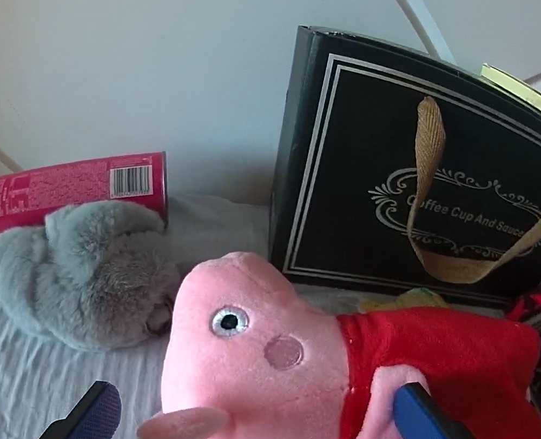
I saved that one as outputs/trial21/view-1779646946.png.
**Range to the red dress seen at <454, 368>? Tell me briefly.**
Roughly 0.112m.

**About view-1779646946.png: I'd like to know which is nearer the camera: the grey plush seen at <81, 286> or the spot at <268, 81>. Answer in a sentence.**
The grey plush seen at <81, 286> is closest.

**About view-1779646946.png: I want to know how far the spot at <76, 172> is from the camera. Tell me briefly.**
Depth: 0.239m.

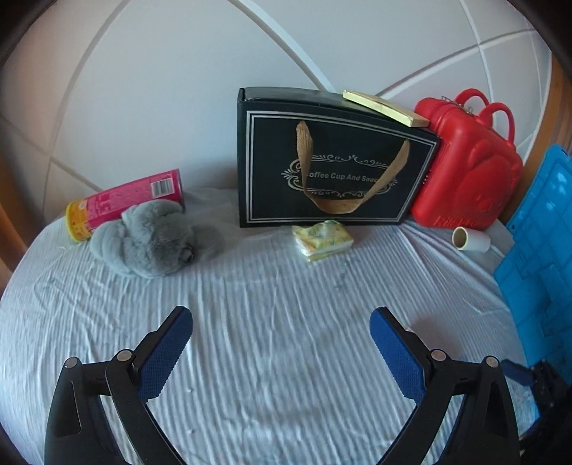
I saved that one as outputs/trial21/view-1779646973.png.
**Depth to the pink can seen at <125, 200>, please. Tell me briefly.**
Close to 0.262m.

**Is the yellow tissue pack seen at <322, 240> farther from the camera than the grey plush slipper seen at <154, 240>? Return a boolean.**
true

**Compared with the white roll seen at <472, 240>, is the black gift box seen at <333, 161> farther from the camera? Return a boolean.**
false

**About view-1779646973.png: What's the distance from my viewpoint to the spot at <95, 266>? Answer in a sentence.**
I'd estimate 0.245m.

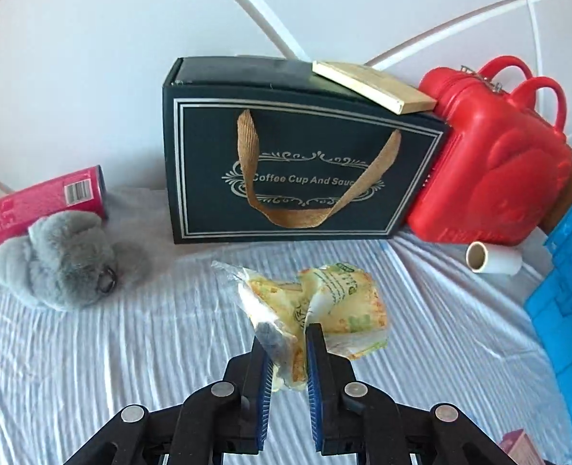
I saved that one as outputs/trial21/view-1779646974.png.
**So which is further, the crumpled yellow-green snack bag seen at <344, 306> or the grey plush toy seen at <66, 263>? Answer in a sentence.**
The grey plush toy, it's more distant.

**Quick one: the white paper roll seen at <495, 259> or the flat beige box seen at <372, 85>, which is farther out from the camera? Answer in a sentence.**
The white paper roll is the more distant one.

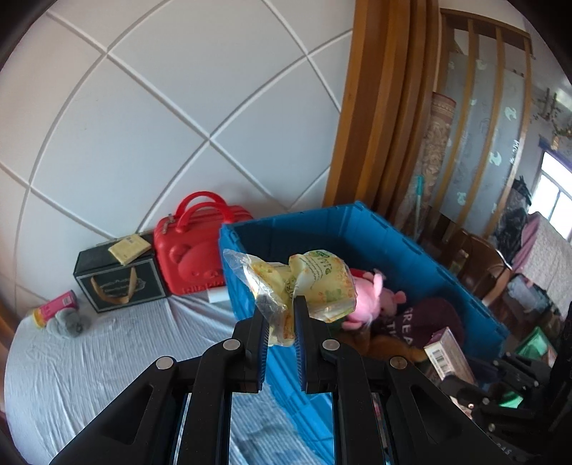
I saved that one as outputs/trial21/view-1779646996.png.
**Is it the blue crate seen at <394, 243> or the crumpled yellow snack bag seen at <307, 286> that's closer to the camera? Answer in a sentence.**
The crumpled yellow snack bag is the nearer one.

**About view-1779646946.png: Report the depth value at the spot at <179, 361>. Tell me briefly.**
Estimated at 0.123m.

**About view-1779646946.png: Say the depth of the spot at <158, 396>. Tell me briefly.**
Somewhere near 0.170m.

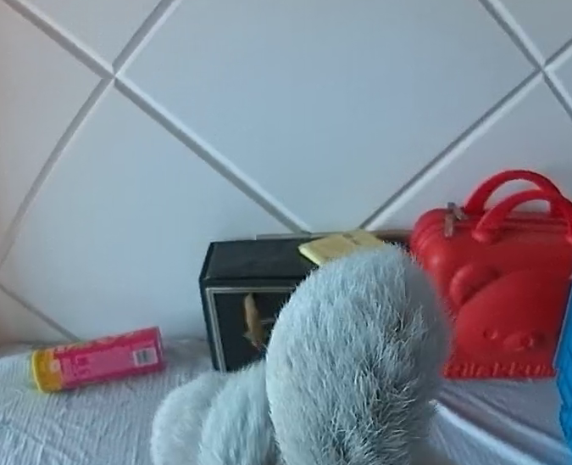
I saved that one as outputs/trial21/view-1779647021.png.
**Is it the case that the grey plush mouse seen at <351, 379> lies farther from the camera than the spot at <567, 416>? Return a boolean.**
false

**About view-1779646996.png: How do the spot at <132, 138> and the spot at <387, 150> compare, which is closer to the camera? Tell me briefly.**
The spot at <132, 138>.

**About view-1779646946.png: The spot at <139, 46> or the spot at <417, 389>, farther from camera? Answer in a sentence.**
That's the spot at <139, 46>.

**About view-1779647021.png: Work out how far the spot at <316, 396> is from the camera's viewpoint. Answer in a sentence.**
The depth is 0.083m.

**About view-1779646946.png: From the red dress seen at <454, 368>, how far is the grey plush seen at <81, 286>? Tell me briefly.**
Straight line: 0.190m.

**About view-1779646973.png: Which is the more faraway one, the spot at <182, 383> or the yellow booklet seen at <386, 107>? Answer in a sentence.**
The farther one is the yellow booklet seen at <386, 107>.

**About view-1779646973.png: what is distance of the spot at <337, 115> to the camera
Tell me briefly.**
0.209m or so.

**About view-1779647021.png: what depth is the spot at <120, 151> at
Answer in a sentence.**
That's 0.746m.

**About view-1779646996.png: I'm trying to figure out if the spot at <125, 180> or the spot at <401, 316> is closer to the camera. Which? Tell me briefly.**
The spot at <401, 316>.

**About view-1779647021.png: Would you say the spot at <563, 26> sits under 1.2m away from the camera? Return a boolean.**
true

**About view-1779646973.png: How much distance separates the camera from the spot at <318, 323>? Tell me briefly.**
Roughly 0.238m.

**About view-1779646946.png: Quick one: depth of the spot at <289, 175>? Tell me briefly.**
Around 0.211m.

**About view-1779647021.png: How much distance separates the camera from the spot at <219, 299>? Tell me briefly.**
0.699m, roughly.

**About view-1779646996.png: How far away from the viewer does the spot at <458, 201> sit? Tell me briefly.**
Roughly 1.120m from the viewpoint.

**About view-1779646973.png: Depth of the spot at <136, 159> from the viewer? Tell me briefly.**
0.321m, roughly.

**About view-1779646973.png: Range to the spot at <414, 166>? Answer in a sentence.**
I'd estimate 0.269m.

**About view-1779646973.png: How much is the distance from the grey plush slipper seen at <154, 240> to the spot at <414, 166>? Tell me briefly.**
~0.360m

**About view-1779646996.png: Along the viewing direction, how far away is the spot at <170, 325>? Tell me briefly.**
Estimated at 0.566m.

